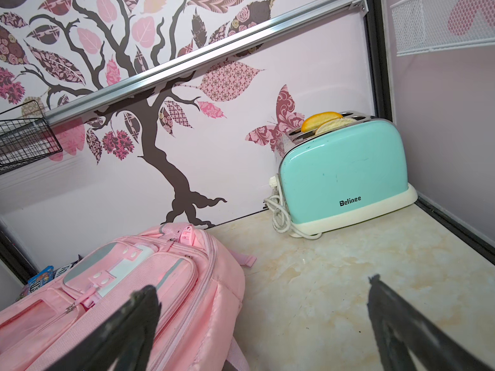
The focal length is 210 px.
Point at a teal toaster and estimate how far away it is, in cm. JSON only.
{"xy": [340, 183], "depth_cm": 43.3}
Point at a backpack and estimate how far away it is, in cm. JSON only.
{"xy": [175, 258], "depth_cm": 39.2}
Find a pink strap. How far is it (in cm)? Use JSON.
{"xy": [236, 358], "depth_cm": 25.6}
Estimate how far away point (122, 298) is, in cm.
34.1
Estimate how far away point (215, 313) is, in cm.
24.9
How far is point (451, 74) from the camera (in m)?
0.369
